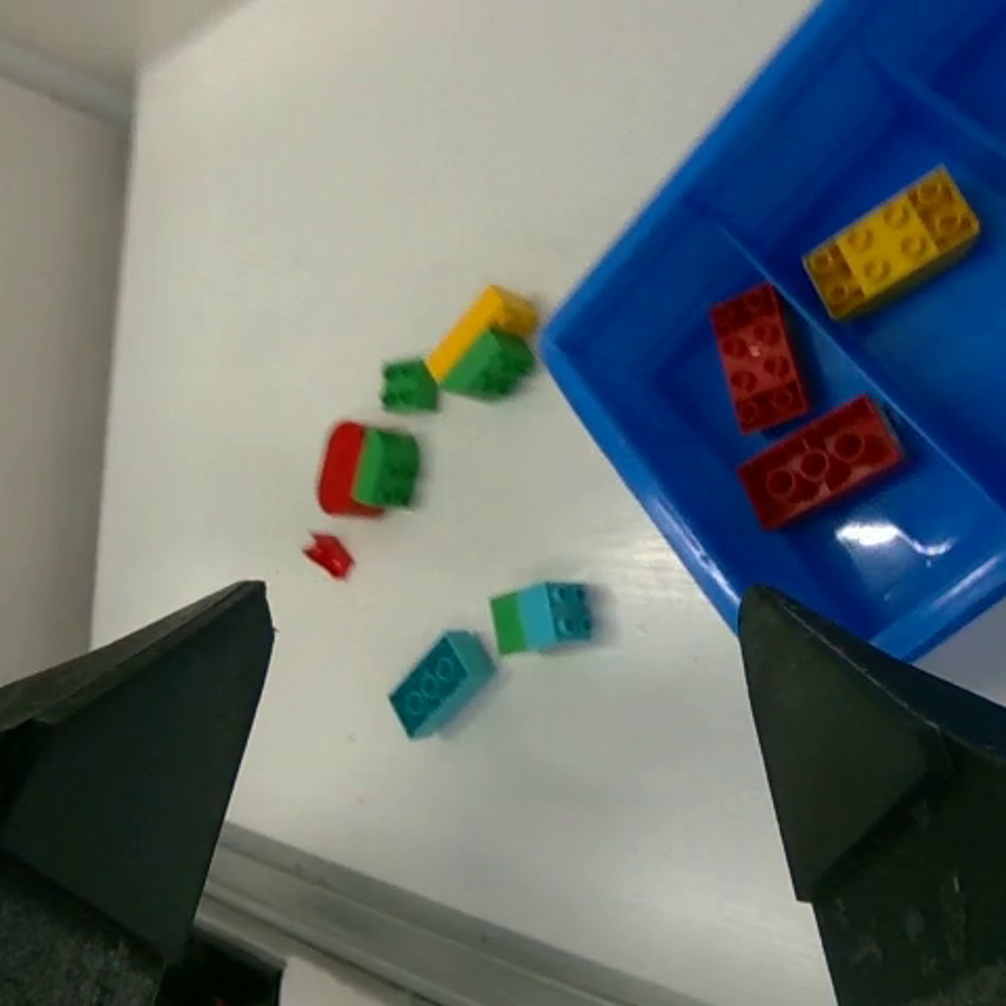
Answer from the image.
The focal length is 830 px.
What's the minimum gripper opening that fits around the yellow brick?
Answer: Approx. 36 mm.
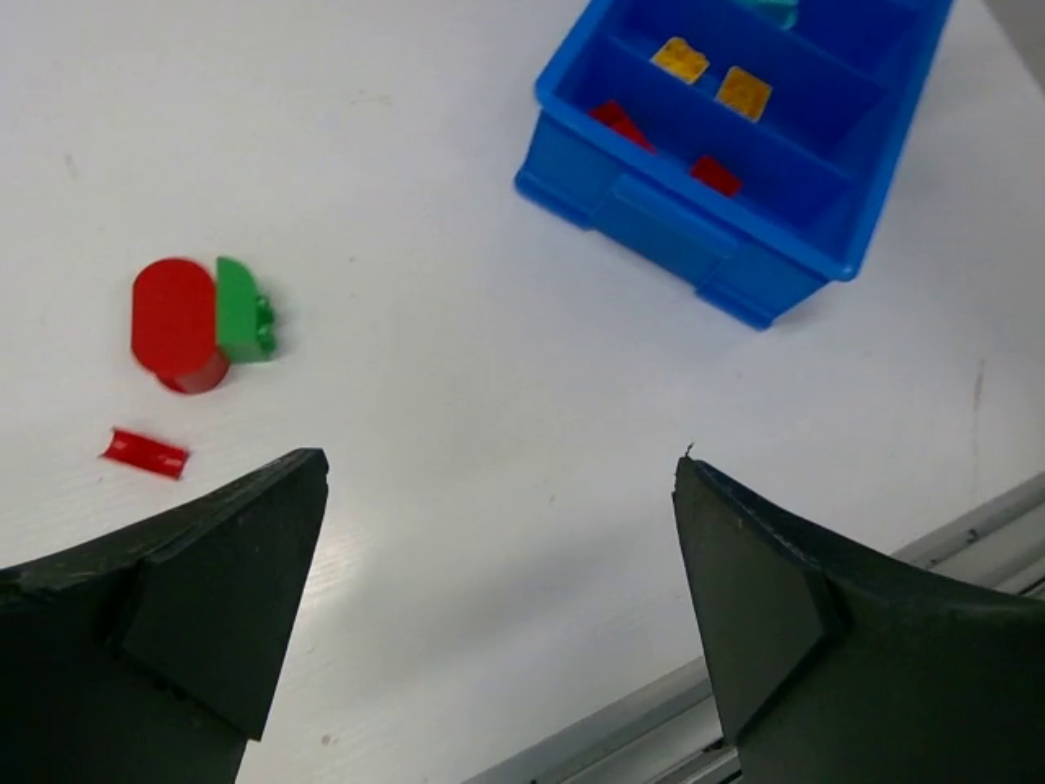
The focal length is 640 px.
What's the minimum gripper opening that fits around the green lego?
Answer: Approx. 26 mm.
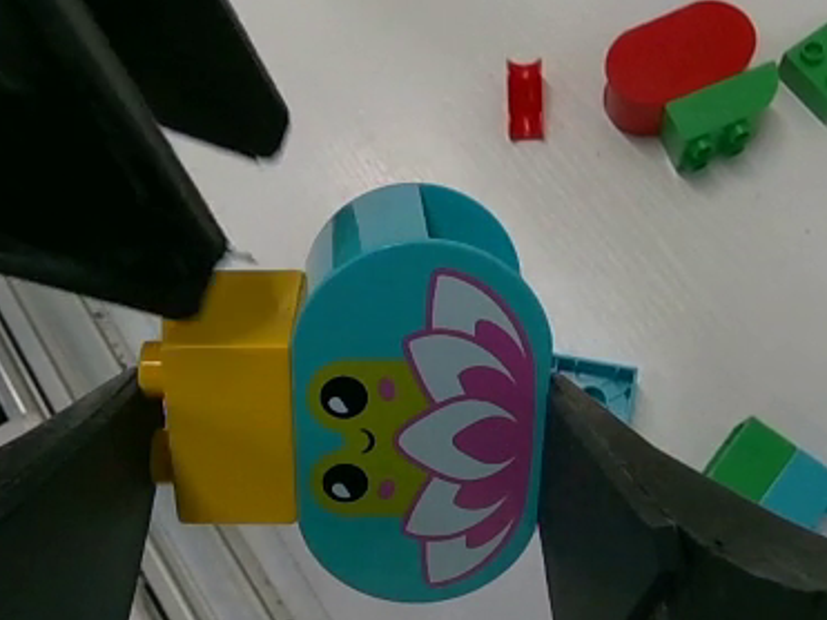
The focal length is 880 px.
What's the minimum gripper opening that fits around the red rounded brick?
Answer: Approx. 37 mm.
